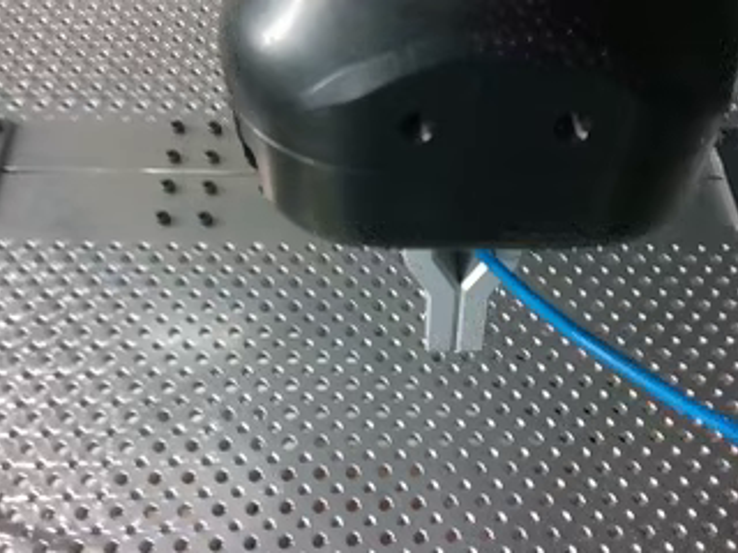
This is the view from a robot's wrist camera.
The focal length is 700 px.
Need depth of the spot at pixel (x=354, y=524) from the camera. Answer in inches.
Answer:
17 inches
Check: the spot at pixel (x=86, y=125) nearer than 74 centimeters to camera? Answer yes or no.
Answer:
yes
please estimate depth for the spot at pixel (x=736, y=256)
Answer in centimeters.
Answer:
53 centimeters
